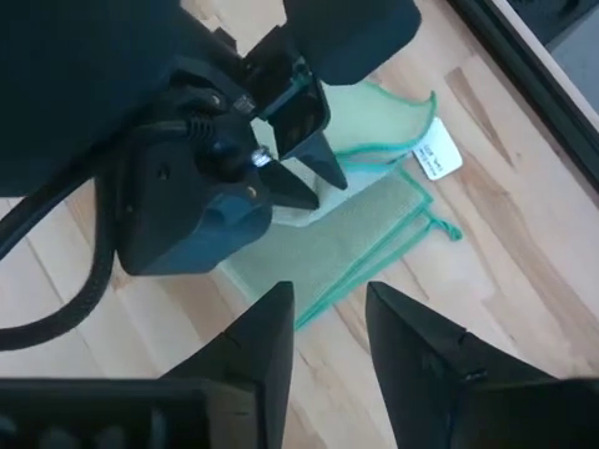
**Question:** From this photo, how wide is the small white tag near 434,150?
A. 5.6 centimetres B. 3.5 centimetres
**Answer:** B. 3.5 centimetres

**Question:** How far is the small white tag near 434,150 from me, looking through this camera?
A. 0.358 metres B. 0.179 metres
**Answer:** A. 0.358 metres

